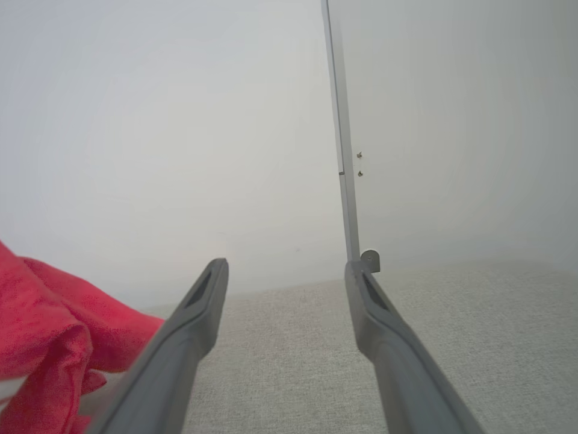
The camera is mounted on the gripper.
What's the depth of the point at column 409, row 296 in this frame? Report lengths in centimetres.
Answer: 33.6 centimetres
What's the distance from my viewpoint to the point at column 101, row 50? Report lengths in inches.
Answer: 17.6 inches
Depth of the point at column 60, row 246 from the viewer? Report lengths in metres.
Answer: 0.556 metres
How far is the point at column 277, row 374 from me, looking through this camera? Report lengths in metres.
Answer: 0.266 metres
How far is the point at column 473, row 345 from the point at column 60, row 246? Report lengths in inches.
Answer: 26.4 inches
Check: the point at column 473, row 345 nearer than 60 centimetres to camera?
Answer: yep
